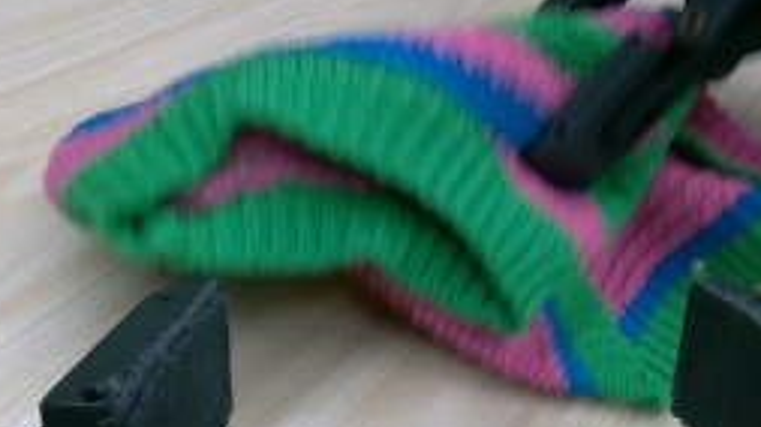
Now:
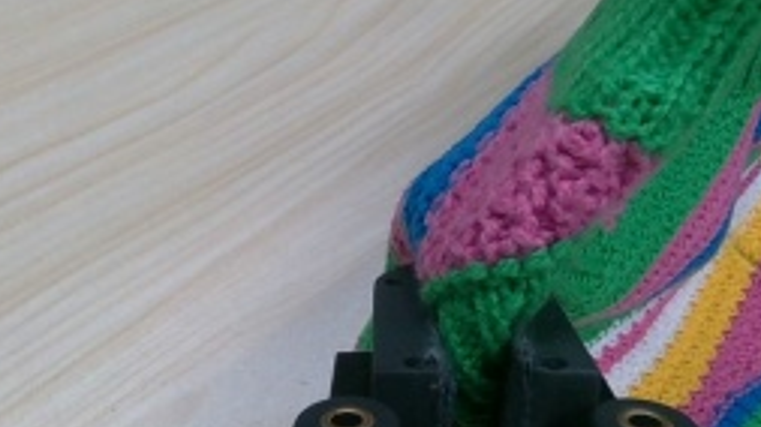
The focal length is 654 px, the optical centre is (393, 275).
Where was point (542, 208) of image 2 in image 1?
moved
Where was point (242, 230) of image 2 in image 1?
[89, 49]
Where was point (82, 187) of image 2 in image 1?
out of view
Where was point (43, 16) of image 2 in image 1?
out of view
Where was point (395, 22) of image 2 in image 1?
out of view
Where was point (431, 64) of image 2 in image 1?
out of view
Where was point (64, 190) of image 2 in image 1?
out of view
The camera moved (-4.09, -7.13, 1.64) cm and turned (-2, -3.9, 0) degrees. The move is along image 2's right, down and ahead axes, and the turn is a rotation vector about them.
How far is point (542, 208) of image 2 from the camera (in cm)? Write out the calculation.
Same point in image 1: it moved, so can't triangulate
Depth ~ 8.8 cm
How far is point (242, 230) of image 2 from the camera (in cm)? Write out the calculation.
Same point in image 1: (89, 49)
Lens distortion: small
Without the rotation = (89, 49) rotated by (2, 3.9, 0) degrees = (138, 30)
Shift in y = 30 - 230 = -200 px
Pixels from centre = 30 - 275 = -245 px
Depth = (focal length * move down - pixels from centre * move ahead) / shift = (654 * (-7.13) - (-245) * 1.64) / (-200) = (-4663.02 - (-401.8)) / (-200) = -4261.22 / (-200) = 21.3 cm
